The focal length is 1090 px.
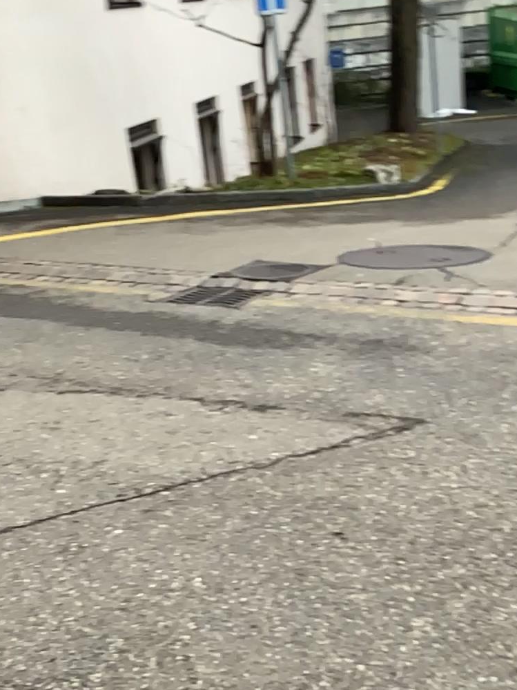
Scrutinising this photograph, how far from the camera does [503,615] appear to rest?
274cm

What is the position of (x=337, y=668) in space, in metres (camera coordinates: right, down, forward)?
(0.19, 0.78, 2.57)

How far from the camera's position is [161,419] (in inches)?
172

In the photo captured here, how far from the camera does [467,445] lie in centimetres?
387

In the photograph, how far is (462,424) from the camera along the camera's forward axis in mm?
4073

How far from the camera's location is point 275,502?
11.6 ft

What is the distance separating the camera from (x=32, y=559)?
3.26m

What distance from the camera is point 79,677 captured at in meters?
2.63

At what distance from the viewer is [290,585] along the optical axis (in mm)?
2984

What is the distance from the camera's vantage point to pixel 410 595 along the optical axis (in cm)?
288
